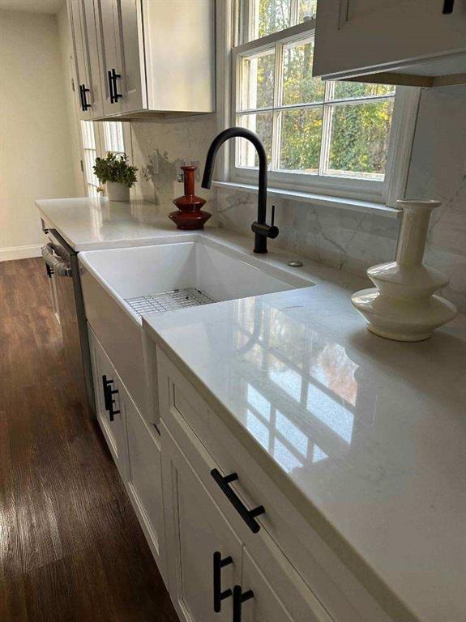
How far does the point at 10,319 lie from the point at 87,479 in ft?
6.75

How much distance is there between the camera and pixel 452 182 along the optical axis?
99cm

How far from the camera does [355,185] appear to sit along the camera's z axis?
1338mm

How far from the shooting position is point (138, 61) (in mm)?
1834

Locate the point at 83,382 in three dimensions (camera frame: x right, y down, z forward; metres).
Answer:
(-0.69, 0.33, 2.03)

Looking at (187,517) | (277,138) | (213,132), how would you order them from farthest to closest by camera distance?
(213,132) > (277,138) > (187,517)

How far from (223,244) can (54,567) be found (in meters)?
1.25

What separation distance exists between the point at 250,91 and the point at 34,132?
13.2 feet

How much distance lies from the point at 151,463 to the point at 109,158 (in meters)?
2.38

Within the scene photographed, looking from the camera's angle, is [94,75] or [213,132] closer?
[213,132]

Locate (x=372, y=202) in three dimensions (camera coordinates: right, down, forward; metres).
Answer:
(0.40, -0.31, 1.26)

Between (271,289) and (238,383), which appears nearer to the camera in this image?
(238,383)

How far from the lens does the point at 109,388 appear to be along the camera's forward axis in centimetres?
149

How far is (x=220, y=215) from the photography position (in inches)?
81.4

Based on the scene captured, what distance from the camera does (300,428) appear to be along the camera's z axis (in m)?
0.59

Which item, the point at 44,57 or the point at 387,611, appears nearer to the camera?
the point at 387,611

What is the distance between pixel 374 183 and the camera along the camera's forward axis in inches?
49.8

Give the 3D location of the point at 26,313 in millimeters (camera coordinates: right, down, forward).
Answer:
(-1660, 23, 3510)

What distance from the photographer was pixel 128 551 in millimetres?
1479

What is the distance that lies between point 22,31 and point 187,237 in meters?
4.27

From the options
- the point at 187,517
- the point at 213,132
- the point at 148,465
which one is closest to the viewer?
the point at 187,517

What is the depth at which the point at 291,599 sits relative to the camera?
0.56 m

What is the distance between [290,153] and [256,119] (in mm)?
293
